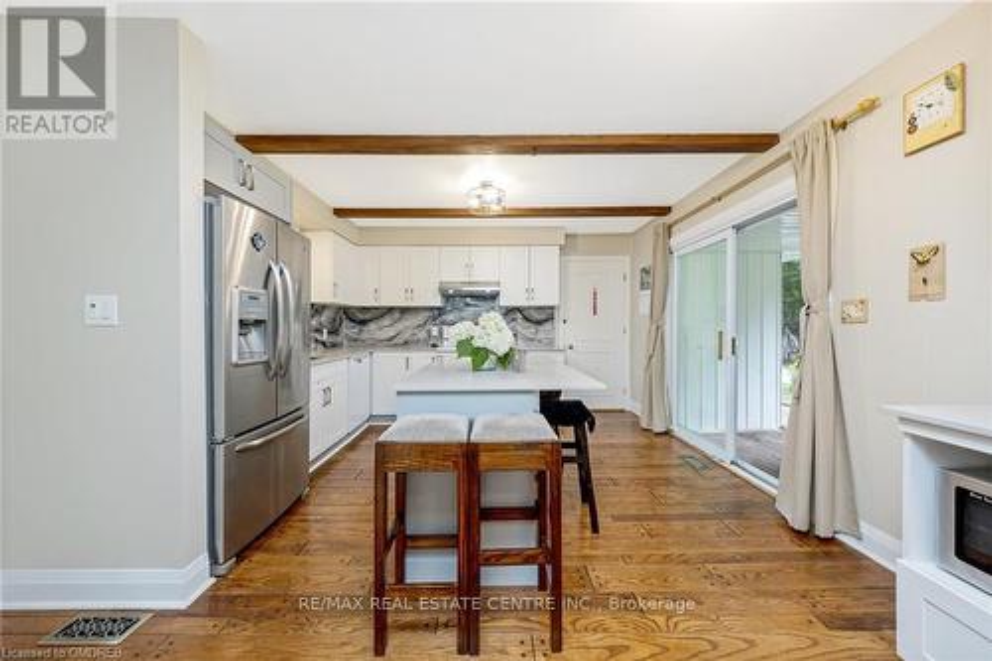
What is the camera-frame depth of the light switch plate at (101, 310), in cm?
202.1
